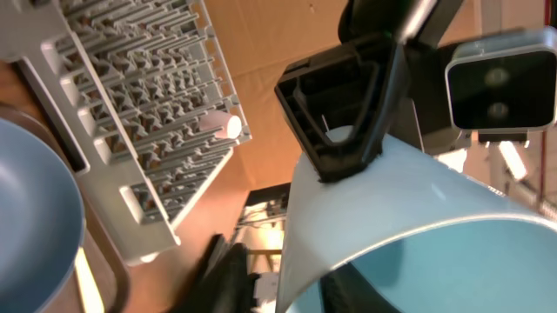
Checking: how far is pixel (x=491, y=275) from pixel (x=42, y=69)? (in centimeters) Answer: Approximately 44.0 centimeters.
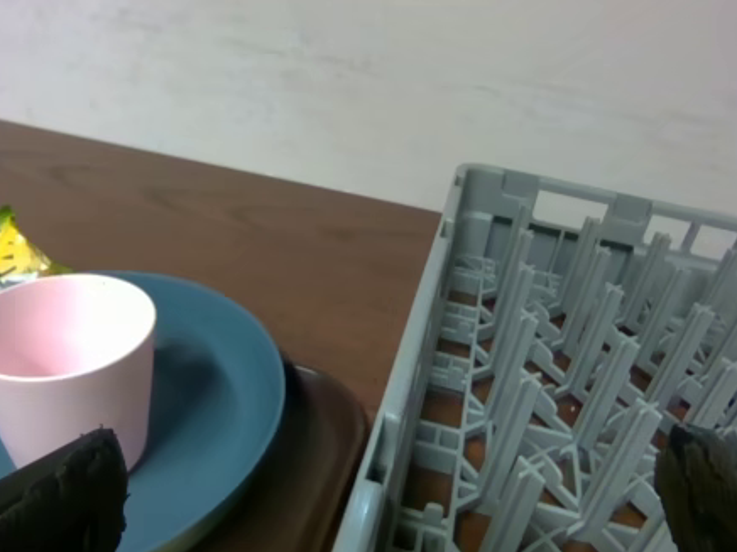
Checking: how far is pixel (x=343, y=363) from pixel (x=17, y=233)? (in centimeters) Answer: Approximately 21.1 centimeters.
